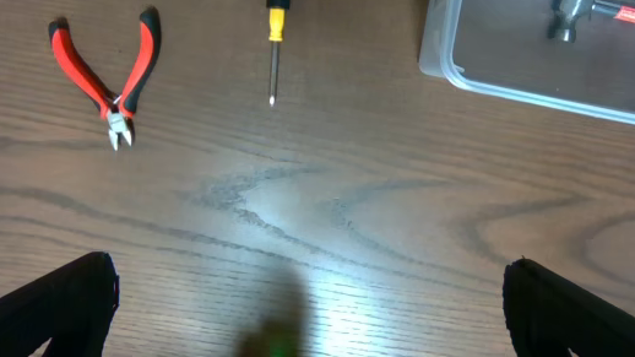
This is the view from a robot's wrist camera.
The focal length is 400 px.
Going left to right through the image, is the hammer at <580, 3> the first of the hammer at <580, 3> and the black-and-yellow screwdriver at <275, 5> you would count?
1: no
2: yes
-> 1
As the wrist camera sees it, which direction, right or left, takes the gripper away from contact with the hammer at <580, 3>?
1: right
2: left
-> 2
